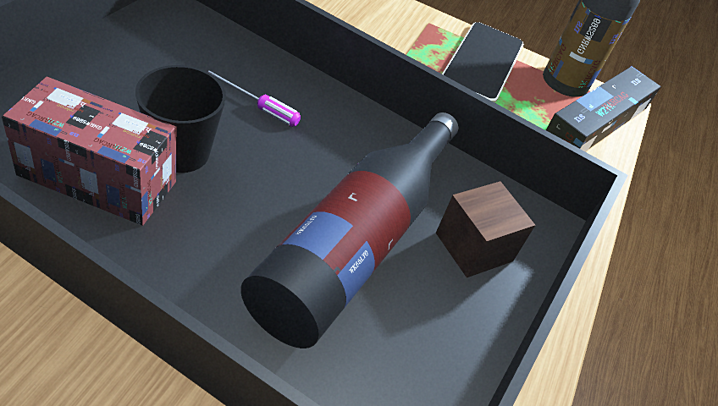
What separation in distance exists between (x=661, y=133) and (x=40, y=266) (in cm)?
189.6

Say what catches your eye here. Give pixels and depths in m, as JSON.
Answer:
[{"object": "phone", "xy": [484, 60], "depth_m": 0.890}, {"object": "bottle", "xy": [344, 239], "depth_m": 0.564}, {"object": "box", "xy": [604, 109], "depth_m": 0.819}]

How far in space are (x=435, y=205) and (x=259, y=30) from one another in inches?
12.37

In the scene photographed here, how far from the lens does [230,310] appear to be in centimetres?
58.5

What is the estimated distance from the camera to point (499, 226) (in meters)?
0.632

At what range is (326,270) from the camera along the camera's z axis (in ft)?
1.781

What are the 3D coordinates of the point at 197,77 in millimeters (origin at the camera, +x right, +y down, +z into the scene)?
(-155, -121, 665)

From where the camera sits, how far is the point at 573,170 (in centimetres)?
71.4

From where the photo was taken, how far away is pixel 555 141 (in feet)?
2.315

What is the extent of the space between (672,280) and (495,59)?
1.032m

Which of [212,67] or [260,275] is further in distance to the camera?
[212,67]

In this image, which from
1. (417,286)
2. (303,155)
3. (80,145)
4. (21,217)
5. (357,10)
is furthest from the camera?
(357,10)

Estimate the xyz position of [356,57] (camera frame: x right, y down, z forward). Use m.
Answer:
(-0.002, -0.164, 0.779)

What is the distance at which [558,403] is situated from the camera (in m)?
0.593

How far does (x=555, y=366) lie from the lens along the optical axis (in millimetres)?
617

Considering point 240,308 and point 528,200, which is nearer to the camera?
point 240,308

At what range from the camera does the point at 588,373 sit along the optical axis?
4.734 feet

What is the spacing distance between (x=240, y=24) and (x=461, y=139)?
30.9cm
